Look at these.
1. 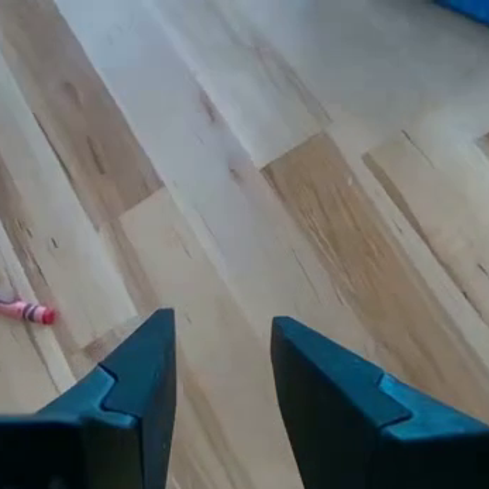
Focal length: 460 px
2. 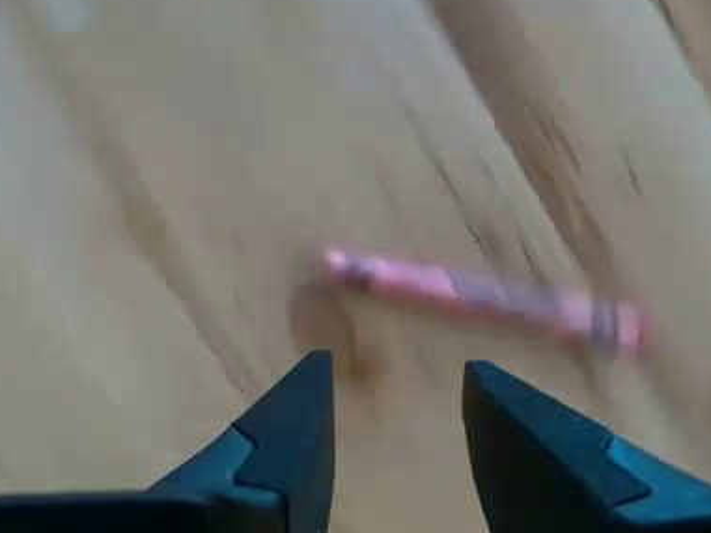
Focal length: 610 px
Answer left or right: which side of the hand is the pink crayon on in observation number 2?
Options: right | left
right
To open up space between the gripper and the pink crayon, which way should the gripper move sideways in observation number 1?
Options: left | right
right
